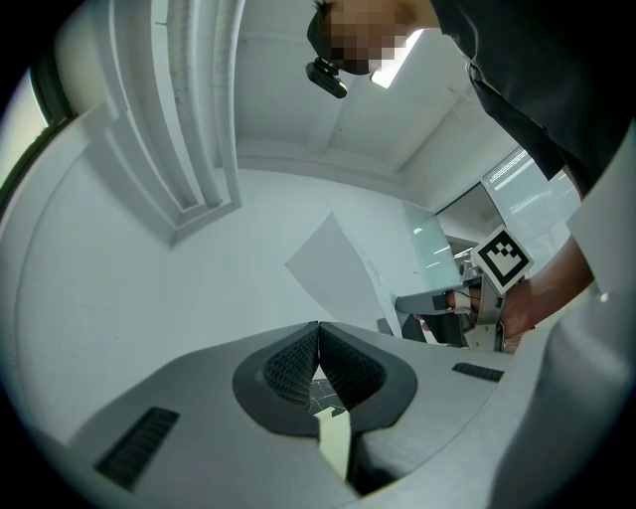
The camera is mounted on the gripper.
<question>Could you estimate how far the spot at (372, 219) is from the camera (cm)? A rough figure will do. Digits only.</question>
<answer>147</answer>
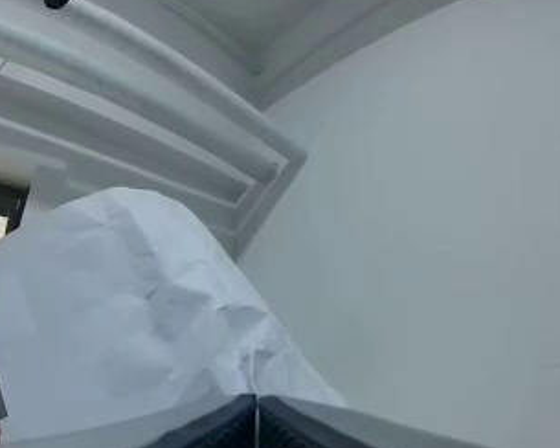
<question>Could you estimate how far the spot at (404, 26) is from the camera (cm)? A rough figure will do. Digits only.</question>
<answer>114</answer>
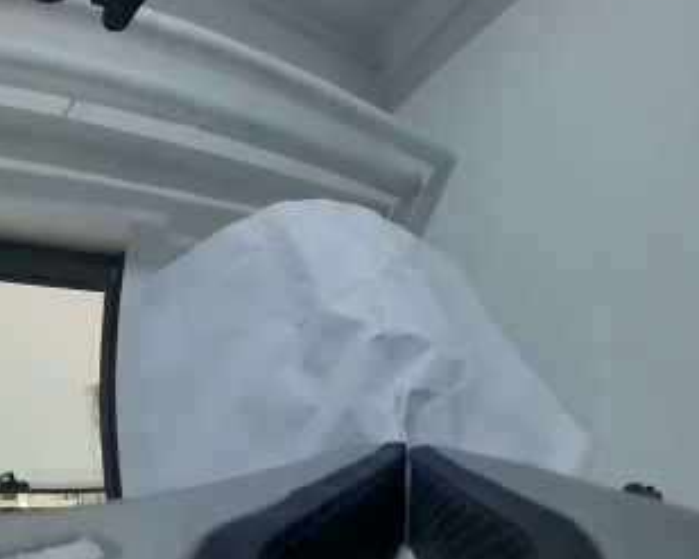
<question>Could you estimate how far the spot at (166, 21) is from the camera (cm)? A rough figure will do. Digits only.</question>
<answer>68</answer>
